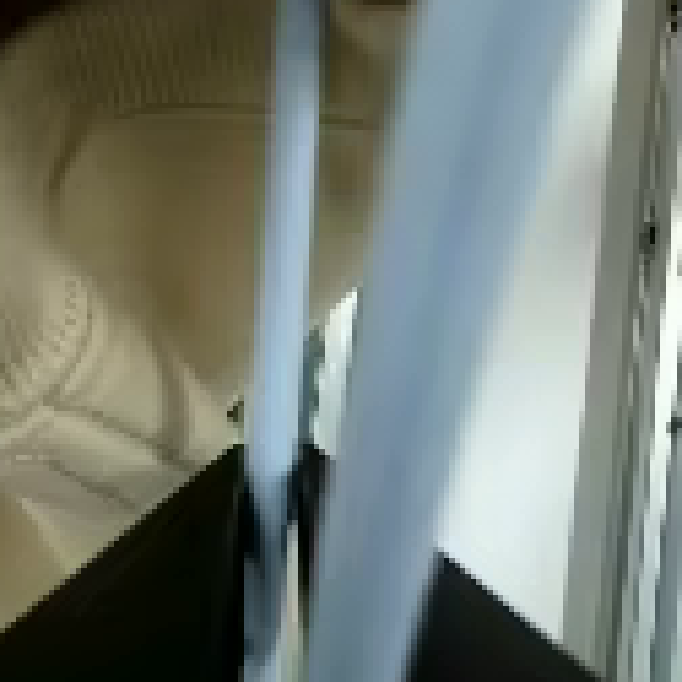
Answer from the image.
| point 549,625 distance to camera | 38 centimetres |
| point 598,78 observed depth | 39 centimetres |
| camera depth of point 549,473 | 38 centimetres |
| point 598,89 z-depth | 39 centimetres |
| camera depth of point 603,35 | 39 centimetres |
